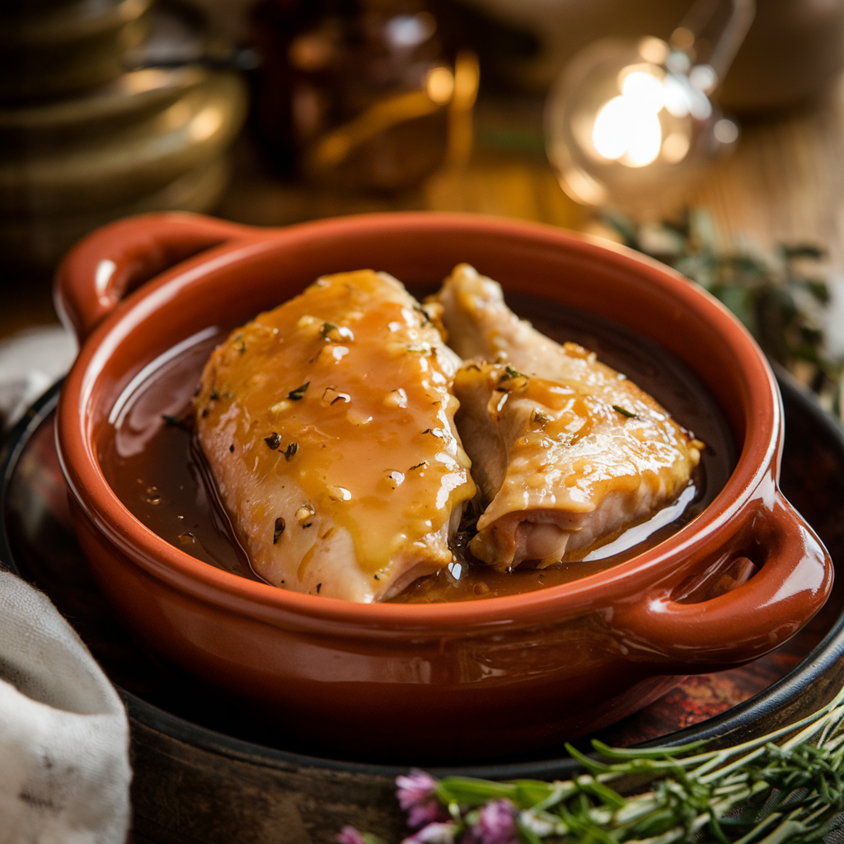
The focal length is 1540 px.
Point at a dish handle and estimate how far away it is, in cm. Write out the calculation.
Position in the image: (744, 604)
Edge pixels: (646, 655), (820, 543)
Apparent span = √((820 - 646)² + (655 - 543)²) = 207 px
Real span ≈ 4.6 cm
Depth = focal length × real span / apparent span = 1540 × 4.6 / 207 = 34.2 cm
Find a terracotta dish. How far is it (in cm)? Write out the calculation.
Position in the image: (429, 644)
Edge pixels: (69, 385), (802, 621)
Apparent span = √((802 - 69)² + (621 - 385)²) = 770 px
Real span ≈ 17.8 cm
Depth = focal length × real span / apparent span = 1540 × 17.8 / 770 = 35.6 cm
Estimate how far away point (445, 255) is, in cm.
47.0
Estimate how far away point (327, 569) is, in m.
0.352
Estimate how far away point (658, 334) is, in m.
0.448
